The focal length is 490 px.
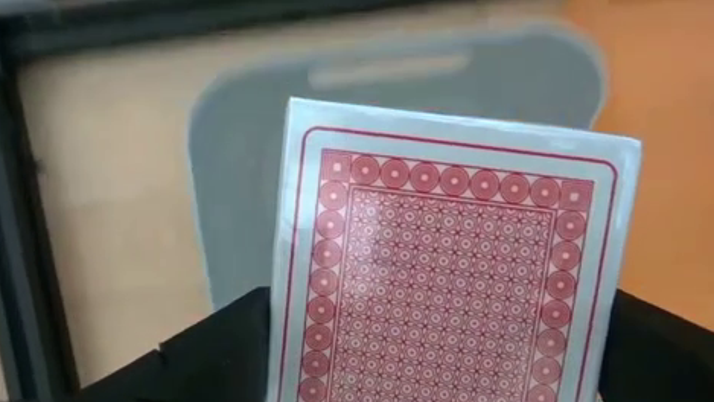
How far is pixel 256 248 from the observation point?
0.181 meters

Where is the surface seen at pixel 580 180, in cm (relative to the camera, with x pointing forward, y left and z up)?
(8.5, -3.9, 0.4)

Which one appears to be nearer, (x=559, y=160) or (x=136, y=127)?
(x=559, y=160)

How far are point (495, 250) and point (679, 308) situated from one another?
0.688 feet

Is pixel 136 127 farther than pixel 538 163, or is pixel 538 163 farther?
pixel 136 127

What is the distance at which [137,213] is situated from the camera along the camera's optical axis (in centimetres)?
24.0

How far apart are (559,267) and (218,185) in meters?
0.124

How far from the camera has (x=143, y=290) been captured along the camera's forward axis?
242 mm

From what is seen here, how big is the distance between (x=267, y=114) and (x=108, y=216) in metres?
0.113

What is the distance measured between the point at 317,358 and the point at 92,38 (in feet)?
0.672

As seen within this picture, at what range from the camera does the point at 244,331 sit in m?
0.084

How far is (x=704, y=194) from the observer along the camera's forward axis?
0.236 metres

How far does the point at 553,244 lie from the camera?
0.283 feet

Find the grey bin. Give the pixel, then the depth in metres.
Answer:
[242,165], 0.178 metres

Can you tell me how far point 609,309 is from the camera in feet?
0.286

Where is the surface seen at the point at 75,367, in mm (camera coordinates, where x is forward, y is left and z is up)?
(243, 136, -81)

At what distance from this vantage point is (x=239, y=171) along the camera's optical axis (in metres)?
0.178
